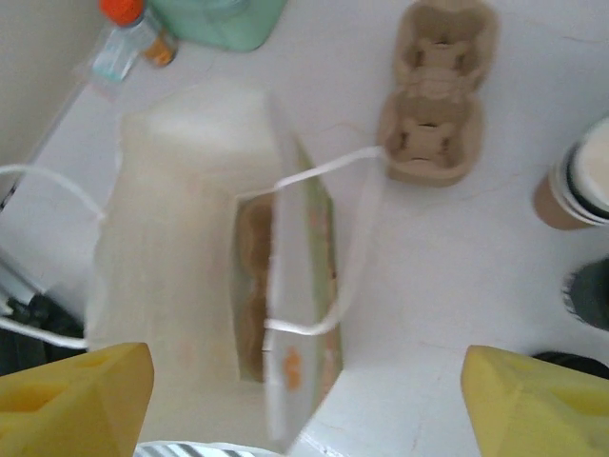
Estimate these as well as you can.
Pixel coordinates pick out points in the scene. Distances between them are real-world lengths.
The distance separating the spot at (62, 306) and the spot at (38, 119) is roughly 12.4 in.
Looking through the camera, the spot at (300, 380) is about 8.9 in away.
Between the spot at (424, 102) and the spot at (608, 138), the one that lies farther from the camera is the spot at (424, 102).
